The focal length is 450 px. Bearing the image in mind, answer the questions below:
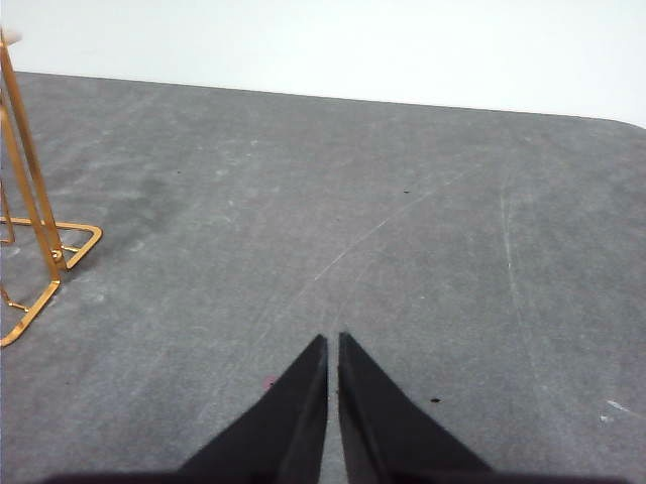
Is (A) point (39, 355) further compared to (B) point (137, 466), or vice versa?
(A) point (39, 355)

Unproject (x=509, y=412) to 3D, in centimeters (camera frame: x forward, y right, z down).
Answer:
(24.7, 9.6, 9.3)

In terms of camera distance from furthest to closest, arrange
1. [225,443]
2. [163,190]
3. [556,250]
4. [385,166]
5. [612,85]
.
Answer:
[612,85], [385,166], [163,190], [556,250], [225,443]

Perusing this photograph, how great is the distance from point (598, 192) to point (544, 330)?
0.253 meters

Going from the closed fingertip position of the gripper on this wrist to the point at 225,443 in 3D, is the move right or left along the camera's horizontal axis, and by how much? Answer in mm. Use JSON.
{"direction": "left", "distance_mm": 18}

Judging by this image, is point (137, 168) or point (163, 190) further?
point (137, 168)

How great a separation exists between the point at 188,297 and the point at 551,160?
0.451m

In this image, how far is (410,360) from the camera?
10.72 inches

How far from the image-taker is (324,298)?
31.3 centimetres

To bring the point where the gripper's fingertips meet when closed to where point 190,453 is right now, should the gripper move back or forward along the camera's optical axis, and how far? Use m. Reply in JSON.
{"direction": "forward", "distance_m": 0.093}

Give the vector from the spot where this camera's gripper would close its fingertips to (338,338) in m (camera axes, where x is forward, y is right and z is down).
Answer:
(0.160, 0.004, 0.032)

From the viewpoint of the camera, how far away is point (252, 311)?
29.8 cm

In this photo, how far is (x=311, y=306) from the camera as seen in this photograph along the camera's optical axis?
306 mm

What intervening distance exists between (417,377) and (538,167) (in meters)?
0.361

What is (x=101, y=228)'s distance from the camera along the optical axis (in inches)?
14.30

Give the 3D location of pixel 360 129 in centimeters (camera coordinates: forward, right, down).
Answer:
(58.7, 3.8, -14.3)

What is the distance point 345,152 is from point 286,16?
253 millimetres

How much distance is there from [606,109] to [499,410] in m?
0.612

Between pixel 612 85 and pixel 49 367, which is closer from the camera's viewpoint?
pixel 49 367

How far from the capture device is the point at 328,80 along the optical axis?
680 millimetres

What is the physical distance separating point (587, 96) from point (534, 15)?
148 millimetres

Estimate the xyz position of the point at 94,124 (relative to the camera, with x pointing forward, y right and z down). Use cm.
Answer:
(53.6, -27.7, -13.6)

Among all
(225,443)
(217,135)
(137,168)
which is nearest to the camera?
(225,443)

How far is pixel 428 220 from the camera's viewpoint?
410 millimetres

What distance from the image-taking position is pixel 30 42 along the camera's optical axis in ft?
2.199

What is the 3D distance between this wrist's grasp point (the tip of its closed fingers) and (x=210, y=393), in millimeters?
147

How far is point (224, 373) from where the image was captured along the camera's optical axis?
10.05 inches
